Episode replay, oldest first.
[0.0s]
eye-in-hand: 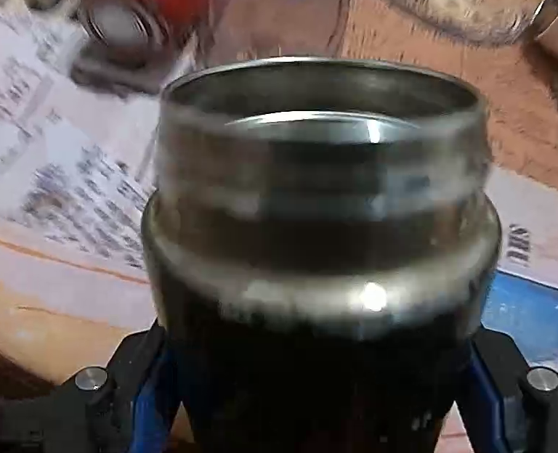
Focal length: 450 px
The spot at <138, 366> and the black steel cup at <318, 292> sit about 5.0 centimeters from each other.
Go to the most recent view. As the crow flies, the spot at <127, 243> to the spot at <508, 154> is 21.1 centimeters.
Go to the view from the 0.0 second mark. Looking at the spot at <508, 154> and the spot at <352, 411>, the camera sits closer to the spot at <352, 411>.
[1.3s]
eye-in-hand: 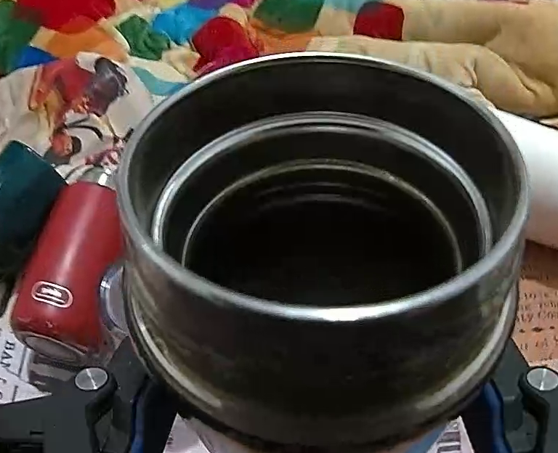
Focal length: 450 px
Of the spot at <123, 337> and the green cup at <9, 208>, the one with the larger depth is the green cup at <9, 208>.
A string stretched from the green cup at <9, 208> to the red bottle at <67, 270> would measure 7.7 centimeters.
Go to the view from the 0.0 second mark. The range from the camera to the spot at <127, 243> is 18.6 centimeters.
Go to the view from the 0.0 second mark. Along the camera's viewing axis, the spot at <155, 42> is 19.8 centimeters out.
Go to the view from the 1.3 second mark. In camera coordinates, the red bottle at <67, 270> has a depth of 23.4 centimeters.
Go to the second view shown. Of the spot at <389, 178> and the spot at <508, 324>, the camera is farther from the spot at <389, 178>.
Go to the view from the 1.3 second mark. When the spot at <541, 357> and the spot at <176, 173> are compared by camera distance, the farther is the spot at <541, 357>.
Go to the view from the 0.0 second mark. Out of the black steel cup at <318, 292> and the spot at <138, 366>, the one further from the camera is the spot at <138, 366>.
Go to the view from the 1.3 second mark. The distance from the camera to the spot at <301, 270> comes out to 13.0 centimeters.
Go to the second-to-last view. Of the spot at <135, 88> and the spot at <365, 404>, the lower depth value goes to the spot at <365, 404>.
